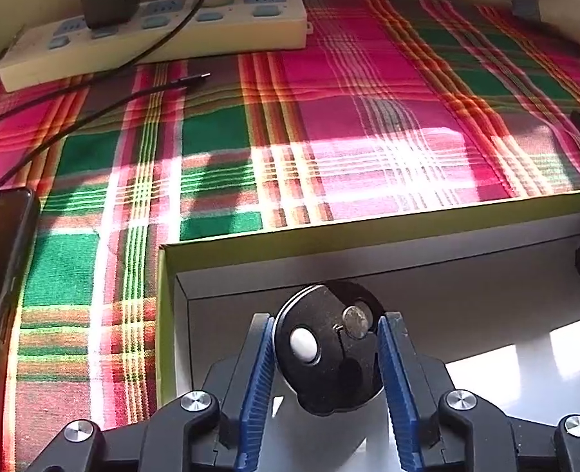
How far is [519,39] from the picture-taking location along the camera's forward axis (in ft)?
1.040

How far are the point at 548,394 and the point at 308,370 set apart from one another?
96mm

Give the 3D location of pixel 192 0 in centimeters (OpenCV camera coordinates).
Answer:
(-8.4, -18.9, 27.6)

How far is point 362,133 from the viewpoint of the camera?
0.208m

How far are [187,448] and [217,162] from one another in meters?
0.149

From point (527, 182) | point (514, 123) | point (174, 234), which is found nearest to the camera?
point (174, 234)

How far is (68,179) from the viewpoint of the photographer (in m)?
0.188

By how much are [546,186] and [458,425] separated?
17.7cm

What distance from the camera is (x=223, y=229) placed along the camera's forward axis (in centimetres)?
16.8

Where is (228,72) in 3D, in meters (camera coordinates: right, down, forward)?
(-0.042, -0.108, 0.247)

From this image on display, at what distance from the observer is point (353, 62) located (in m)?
0.259

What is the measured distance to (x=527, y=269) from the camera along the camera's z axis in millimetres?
152

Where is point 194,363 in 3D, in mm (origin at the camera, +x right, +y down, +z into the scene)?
(-34, 45, 132)

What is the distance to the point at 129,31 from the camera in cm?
24.7

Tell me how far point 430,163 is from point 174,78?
0.569 ft

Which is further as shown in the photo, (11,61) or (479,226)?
(11,61)

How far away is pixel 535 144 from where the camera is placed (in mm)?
210

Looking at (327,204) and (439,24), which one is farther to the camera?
(439,24)

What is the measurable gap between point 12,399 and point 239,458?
115 millimetres

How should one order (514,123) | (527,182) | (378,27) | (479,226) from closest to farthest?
1. (479,226)
2. (527,182)
3. (514,123)
4. (378,27)

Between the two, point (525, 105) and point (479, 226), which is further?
point (525, 105)

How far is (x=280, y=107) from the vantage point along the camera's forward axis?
0.219 m

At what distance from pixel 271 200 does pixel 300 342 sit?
0.268 feet
